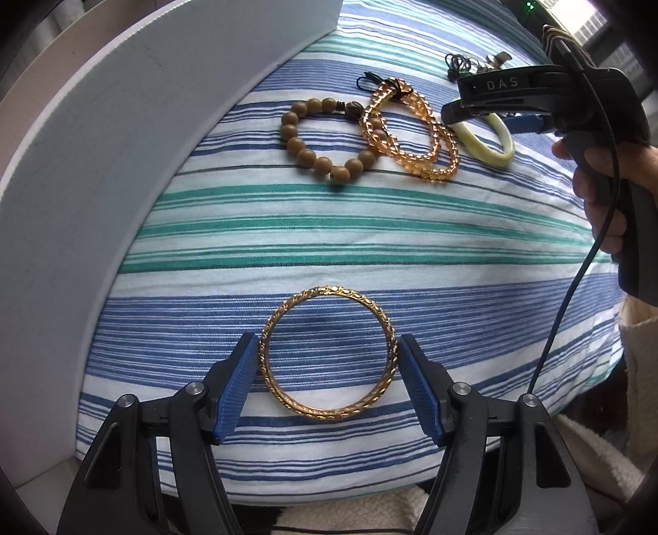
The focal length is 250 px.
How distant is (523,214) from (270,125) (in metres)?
0.216

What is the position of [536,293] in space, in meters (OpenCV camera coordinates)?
(0.175, 0.017, 0.157)

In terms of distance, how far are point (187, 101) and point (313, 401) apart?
0.579 feet

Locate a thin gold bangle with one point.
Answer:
(328, 354)

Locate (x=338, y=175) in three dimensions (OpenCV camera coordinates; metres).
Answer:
(0.007, -0.055, 0.137)

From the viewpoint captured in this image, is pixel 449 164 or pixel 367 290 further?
pixel 449 164

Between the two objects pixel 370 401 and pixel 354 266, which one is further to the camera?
pixel 354 266

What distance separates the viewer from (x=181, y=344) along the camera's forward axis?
4.56 inches

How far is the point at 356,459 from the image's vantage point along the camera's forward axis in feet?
0.386

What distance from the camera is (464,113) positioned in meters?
0.136

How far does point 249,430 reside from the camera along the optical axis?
113 mm

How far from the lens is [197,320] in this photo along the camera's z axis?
0.392 ft

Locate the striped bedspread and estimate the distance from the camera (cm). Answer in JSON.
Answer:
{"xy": [370, 231], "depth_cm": 14.2}

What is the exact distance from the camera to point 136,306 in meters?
0.114

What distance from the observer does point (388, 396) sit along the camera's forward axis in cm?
12.7

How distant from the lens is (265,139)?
14.3 cm

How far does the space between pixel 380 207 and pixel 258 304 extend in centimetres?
8.9

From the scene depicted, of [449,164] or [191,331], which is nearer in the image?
[191,331]

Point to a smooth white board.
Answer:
(103, 185)

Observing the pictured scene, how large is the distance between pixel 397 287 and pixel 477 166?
13.0 cm
